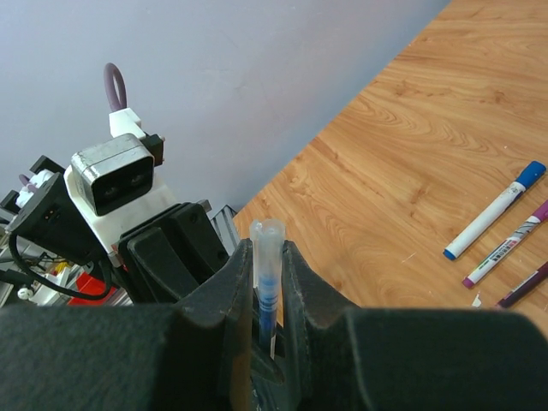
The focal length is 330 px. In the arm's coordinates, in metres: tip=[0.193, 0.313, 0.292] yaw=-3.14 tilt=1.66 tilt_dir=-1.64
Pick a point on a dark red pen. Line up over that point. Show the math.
Dark red pen: at (539, 276)
Going straight down, the gripper lands at: (455, 403)
Offset right in the picture: about 0.114 m
Offset up in the picture: about 0.085 m
Picture right, in the arm's axes = (cos(yaw), sin(yaw)) = (cos(-3.14), sin(-3.14)) = (-1.000, -0.002)
Picture up, in the arm's axes = (-sin(yaw), cos(yaw)) = (0.002, -1.000)
Move = offset right * picture right + offset up * picture up = 0.114 * (-1.000, -0.002) + 0.085 * (0.002, -1.000) = (-0.114, -0.085) m
Goal = tip + move = (0.193, 0.313) + (-0.114, -0.085) = (0.079, 0.228) m
Length of the move = sqrt((-0.114)^2 + (-0.085)^2) = 0.142 m
Lined up to begin with (within 0.02 m)? 0.142 >= 0.02, so no
